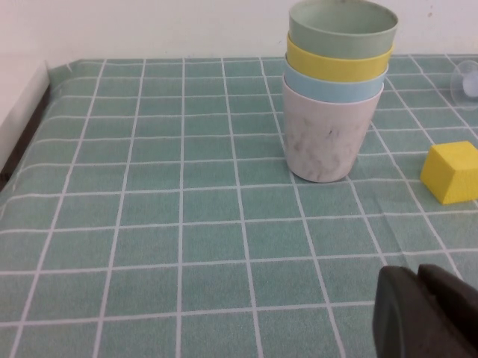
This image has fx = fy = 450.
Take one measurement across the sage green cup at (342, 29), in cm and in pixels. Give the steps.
Physical size ~ 7.3 cm
Edges: (289, 29), (396, 29)
Size in the image = 396 - 289 = 107 px
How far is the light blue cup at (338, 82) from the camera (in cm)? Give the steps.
Physical size ~ 7.3 cm
Edges: (284, 77), (381, 86)
Size in the image = sqrt((381 - 284)**2 + (86 - 77)**2) = 97 px
Depth = focal length * physical size / size in the image = 450 * 7.3 / 97 = 33.9 cm
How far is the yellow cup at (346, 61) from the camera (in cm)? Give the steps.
Physical size ~ 7.2 cm
Edges: (287, 56), (386, 65)
Size in the image = sqrt((386 - 287)**2 + (65 - 56)**2) = 99 px
Depth = focal length * physical size / size in the image = 450 * 7.2 / 99 = 32.7 cm
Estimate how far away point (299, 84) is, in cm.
34.4
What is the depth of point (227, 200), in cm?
38.7
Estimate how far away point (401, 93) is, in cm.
54.9
